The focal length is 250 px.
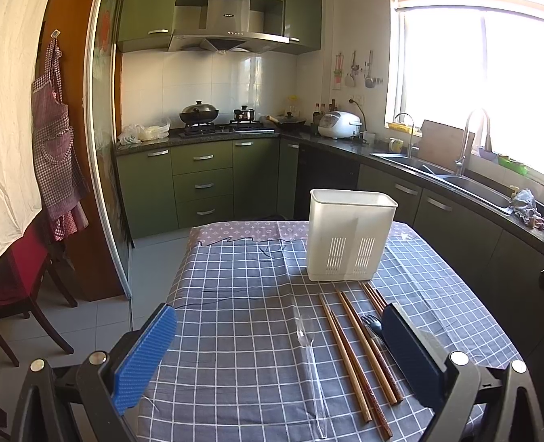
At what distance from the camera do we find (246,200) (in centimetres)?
207.1

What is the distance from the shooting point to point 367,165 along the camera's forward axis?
120.1 cm

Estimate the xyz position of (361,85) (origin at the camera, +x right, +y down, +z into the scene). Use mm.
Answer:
(709, -1106, 1709)

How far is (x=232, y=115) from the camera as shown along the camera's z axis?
218.6 cm

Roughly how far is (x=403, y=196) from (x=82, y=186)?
60.04 inches

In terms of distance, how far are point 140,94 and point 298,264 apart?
6.848ft

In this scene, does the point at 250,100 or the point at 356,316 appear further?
the point at 250,100

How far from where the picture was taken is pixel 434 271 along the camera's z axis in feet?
1.529

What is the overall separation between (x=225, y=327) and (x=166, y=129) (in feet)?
6.035

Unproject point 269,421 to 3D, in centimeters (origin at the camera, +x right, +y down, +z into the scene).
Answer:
(-0.4, 22.2, 21.0)

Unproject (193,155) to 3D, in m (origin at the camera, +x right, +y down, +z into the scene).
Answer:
(-0.569, -0.480, 1.698)

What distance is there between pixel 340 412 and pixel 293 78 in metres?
2.693

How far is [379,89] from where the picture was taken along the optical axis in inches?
62.15

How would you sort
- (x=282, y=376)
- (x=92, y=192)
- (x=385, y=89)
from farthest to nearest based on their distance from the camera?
(x=385, y=89), (x=92, y=192), (x=282, y=376)

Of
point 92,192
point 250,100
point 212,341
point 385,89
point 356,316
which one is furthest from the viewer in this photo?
point 250,100

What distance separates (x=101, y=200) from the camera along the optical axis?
1008 millimetres

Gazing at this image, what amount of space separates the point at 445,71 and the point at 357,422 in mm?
1867

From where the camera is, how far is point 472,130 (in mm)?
1054

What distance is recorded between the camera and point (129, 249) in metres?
1.669

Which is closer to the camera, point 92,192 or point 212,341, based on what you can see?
point 212,341

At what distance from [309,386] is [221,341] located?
0.453ft

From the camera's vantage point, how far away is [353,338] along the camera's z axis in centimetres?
32.3

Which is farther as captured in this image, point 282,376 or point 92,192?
point 92,192
